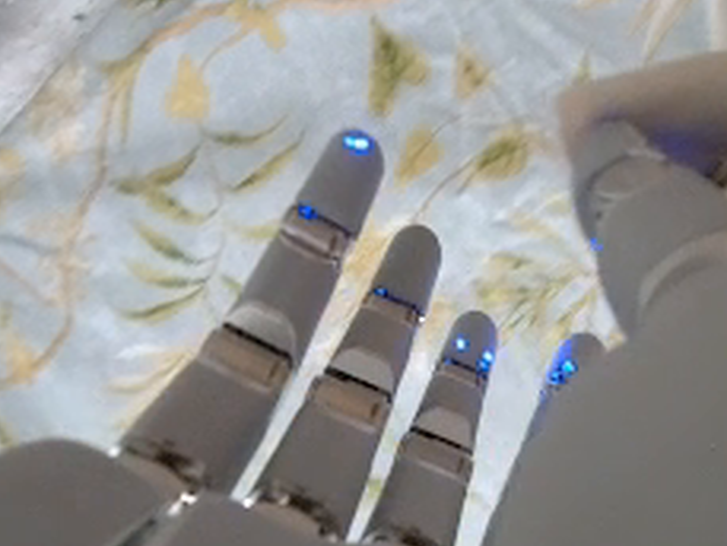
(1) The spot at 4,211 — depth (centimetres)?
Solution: About 63.4 cm.
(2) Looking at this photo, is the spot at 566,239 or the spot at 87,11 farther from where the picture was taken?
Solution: The spot at 87,11.
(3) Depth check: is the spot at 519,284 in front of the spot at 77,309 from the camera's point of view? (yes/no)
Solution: Yes.
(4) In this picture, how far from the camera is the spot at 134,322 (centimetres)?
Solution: About 56.0 cm.
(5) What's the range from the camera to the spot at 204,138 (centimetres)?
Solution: About 53.8 cm.
